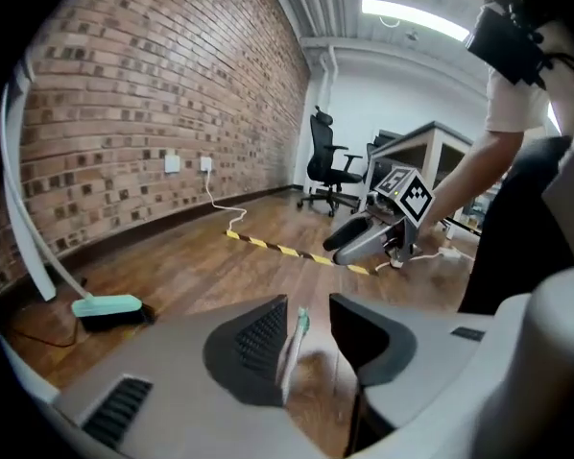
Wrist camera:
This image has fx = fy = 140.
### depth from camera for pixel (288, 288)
19.2 in

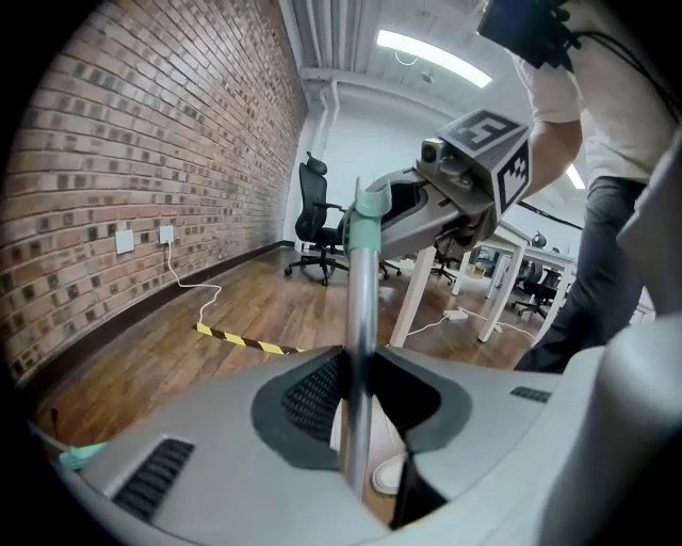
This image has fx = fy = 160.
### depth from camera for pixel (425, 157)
5.2 in

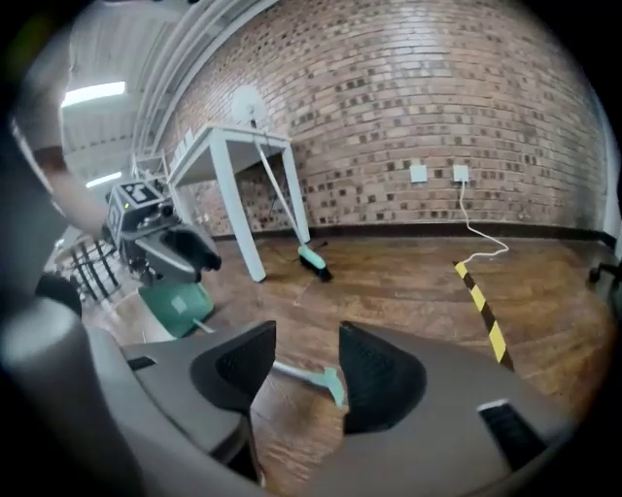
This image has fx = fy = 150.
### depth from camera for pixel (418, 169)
24.4 in

